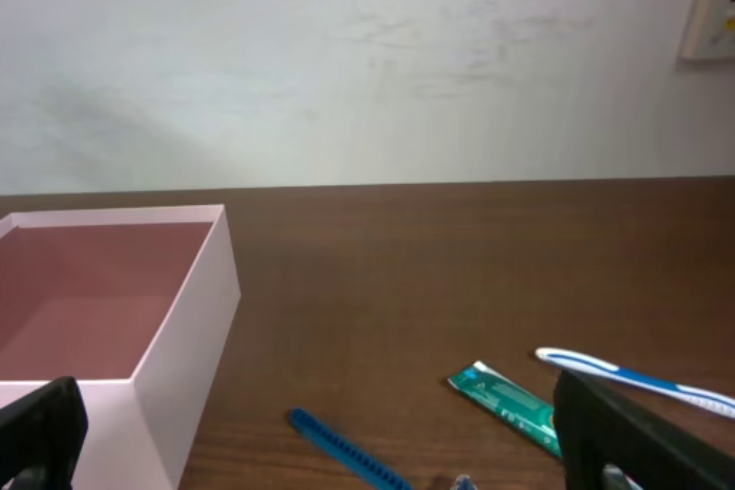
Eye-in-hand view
How far ahead of your fingertips is the toothbrush seen at (717, 403), counting only the way the gripper faces? roughly 13.8 cm
what sideways move puts the gripper in line with the toothbrush seen at (717, 403)? right: 24.6 cm
